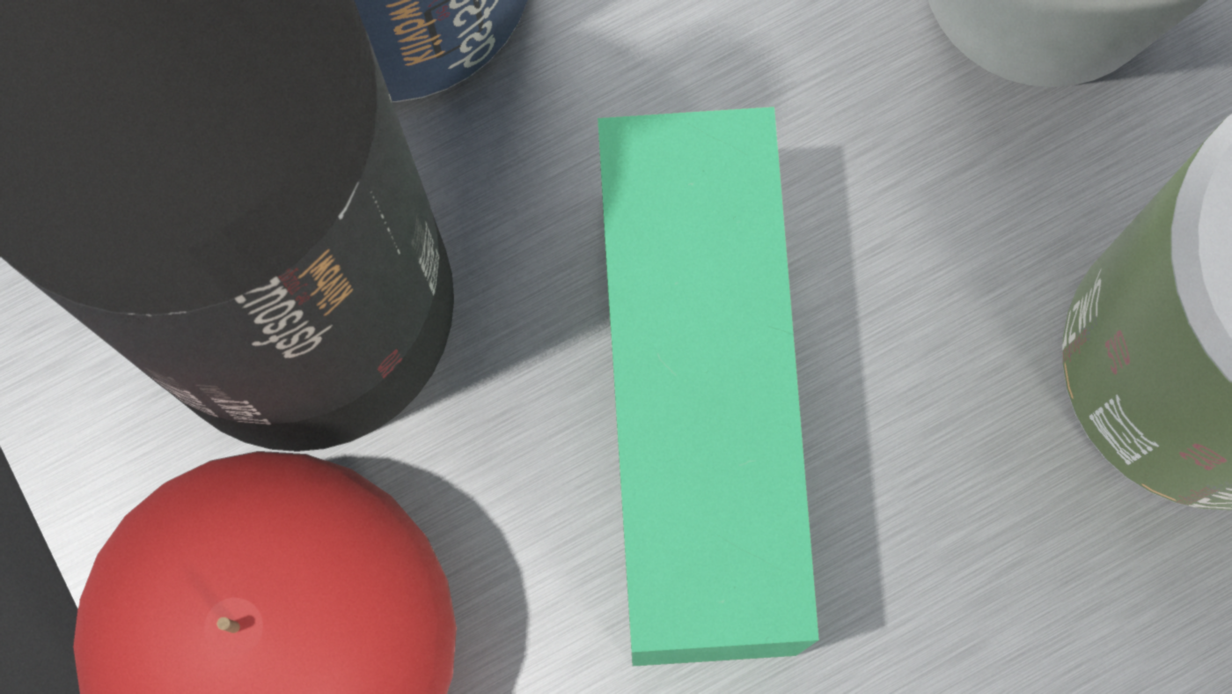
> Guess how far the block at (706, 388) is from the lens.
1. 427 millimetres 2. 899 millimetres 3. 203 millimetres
1
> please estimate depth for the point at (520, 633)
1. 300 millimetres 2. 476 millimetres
2
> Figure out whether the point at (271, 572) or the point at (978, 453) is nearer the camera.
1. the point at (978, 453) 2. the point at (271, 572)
2
